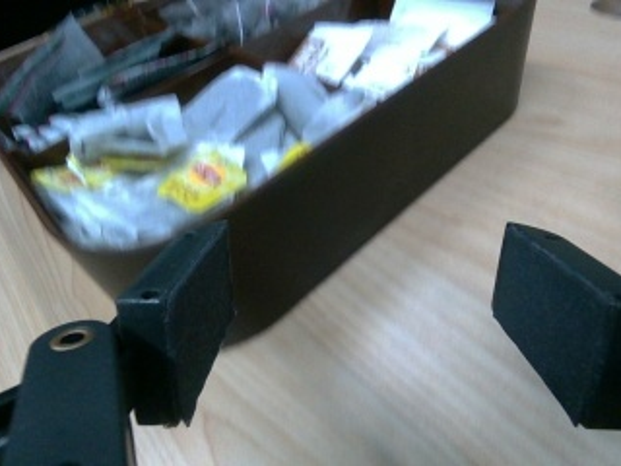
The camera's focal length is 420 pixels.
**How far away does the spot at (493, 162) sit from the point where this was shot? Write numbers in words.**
twenty-one centimetres

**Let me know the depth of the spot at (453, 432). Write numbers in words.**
thirteen centimetres

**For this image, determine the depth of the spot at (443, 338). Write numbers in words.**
fifteen centimetres

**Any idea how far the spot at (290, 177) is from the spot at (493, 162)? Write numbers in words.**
twelve centimetres

